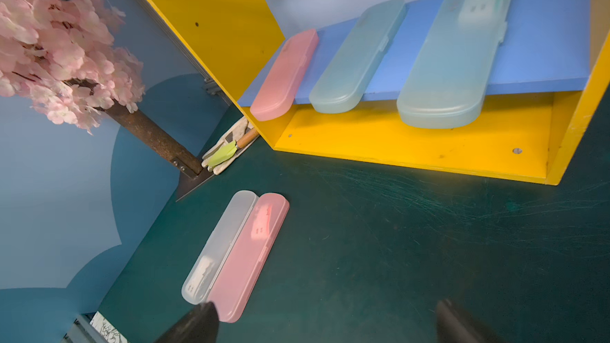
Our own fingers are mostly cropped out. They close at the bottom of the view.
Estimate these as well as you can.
Does the extended centerline of the gripper come within 5 cm of the pink case at (275, 96)?
no

Estimate how much forward motion is left before the fingertips draw even with the pink case at (275, 96). Round it.
approx. 33 cm

